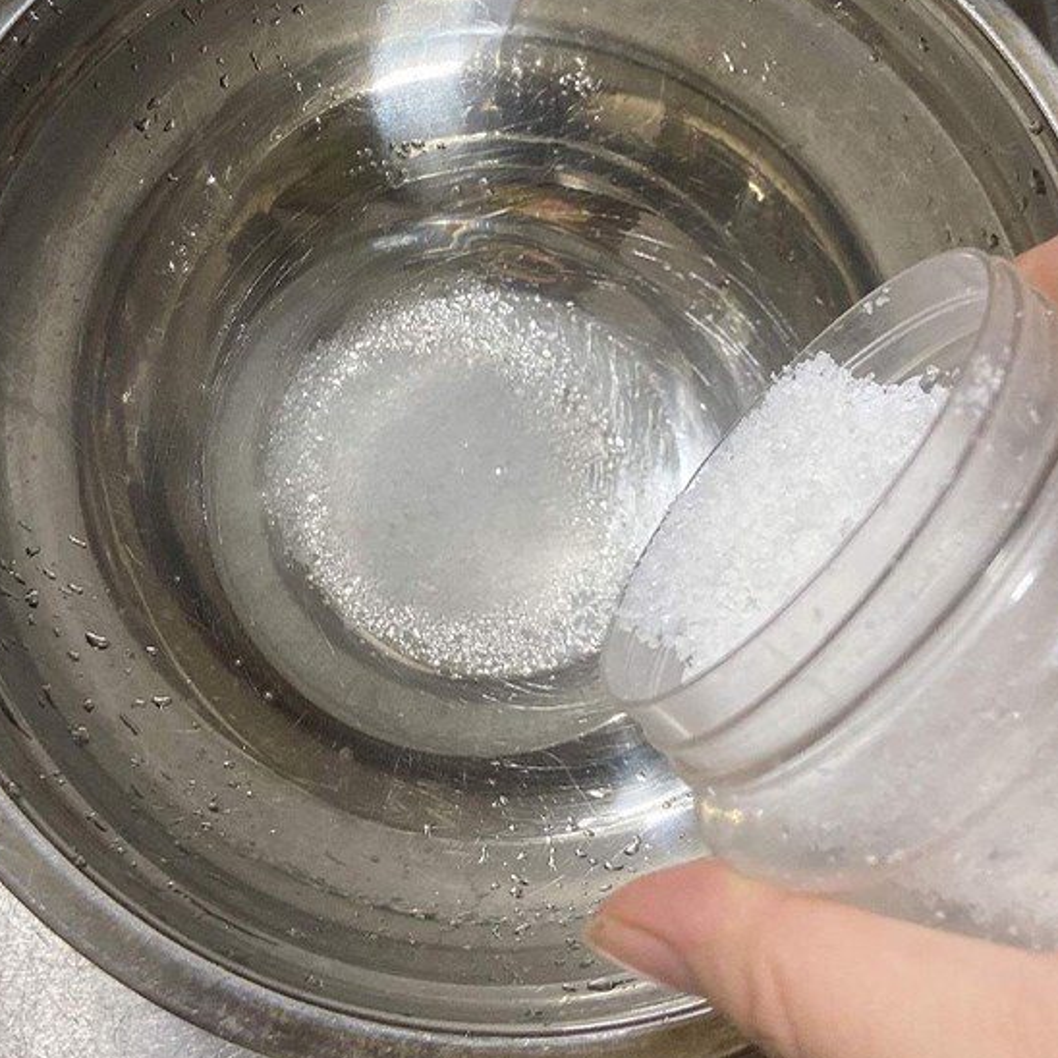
1. For this image, determine the depth of the granular salt pile at (x=773, y=508). I need it in millimetres. Return JSON.
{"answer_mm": 273}
2. For this image, determine the depth of the clear plastic container at (x=968, y=645). I need it in millimetres. Return JSON.
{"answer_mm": 243}
3. For this image, determine the depth of point (x=761, y=60). I need it in millimetres. Return JSON.
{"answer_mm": 390}
4. For this image, determine the depth of point (x=744, y=250). I need it in millimetres. Return JSON.
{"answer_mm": 413}
5. For this image, determine the depth of point (x=456, y=578). I need it in millimetres. Return JSON.
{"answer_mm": 417}
